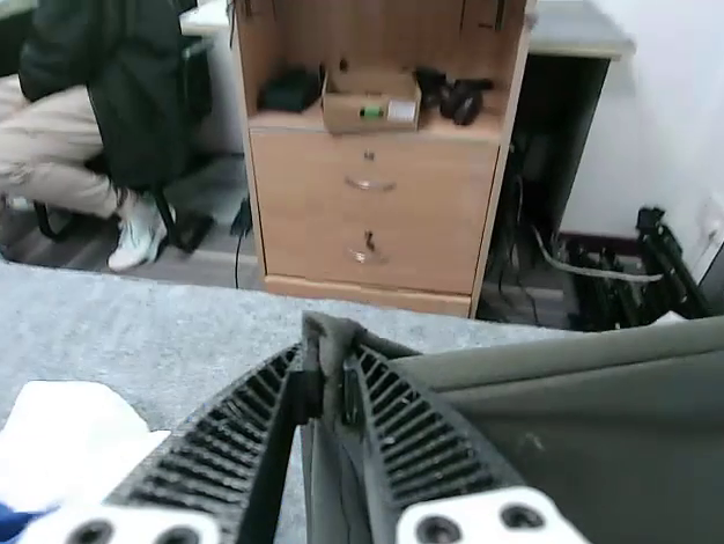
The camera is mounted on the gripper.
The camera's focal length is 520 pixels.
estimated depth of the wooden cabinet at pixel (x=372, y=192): 1.18 m.
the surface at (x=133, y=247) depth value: 1.53 m.
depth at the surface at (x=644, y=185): 1.48 m.
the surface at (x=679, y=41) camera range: 1.27 m.
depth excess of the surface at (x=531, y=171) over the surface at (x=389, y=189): 0.40 m.
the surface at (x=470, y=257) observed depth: 1.24 m.
